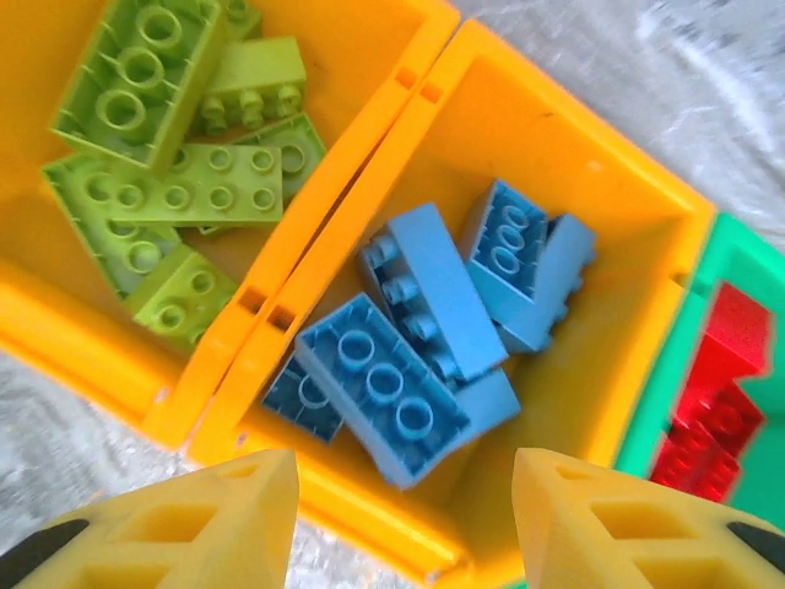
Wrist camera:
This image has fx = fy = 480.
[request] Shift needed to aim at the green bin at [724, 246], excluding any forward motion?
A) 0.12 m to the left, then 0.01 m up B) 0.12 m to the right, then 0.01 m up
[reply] B
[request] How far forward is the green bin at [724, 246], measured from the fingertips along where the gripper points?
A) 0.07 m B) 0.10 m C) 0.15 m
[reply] B
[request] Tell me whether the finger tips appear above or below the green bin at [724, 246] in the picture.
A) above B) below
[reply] B
